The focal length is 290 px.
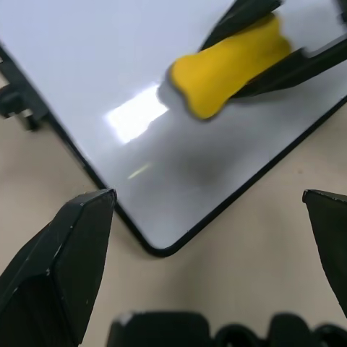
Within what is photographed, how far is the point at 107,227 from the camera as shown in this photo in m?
0.10

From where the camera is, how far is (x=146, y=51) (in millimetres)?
171

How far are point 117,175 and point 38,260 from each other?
9.8cm

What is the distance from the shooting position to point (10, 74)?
148 mm

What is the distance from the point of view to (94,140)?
0.16 metres

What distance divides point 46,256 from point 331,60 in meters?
0.16

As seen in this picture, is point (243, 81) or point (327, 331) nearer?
point (327, 331)

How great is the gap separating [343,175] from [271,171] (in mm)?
48

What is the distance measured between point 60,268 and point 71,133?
0.10m

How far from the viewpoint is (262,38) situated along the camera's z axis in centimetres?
15.9

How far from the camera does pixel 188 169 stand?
0.560ft

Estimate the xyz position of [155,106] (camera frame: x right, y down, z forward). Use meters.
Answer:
(-0.011, -0.039, 0.169)

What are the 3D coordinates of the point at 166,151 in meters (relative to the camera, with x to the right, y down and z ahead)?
(-0.004, -0.013, 0.168)

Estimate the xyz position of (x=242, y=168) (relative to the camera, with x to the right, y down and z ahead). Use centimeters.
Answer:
(4.4, -0.3, 18.1)

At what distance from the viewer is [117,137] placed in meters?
0.16

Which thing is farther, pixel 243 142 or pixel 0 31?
pixel 243 142

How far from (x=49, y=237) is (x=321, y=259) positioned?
0.08 m

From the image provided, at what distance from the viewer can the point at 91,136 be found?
0.515 ft

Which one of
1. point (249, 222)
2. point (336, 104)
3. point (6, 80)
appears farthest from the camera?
point (336, 104)

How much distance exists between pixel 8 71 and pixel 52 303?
13.0 centimetres

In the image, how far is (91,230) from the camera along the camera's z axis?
0.08 metres

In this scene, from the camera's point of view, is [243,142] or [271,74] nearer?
[271,74]

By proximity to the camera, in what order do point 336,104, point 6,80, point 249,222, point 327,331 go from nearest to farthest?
point 327,331 → point 6,80 → point 249,222 → point 336,104
